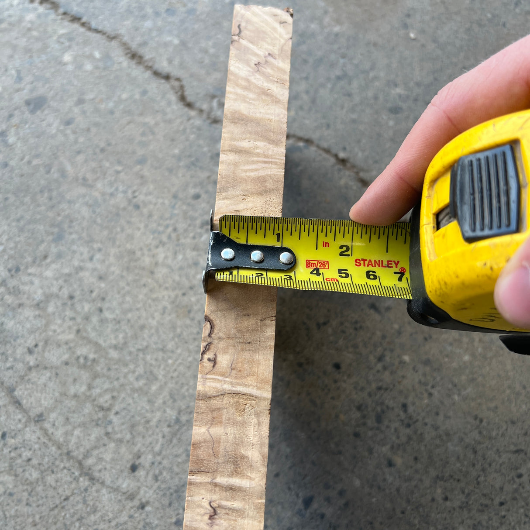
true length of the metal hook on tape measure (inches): 1.2
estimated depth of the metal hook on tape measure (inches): 8.4
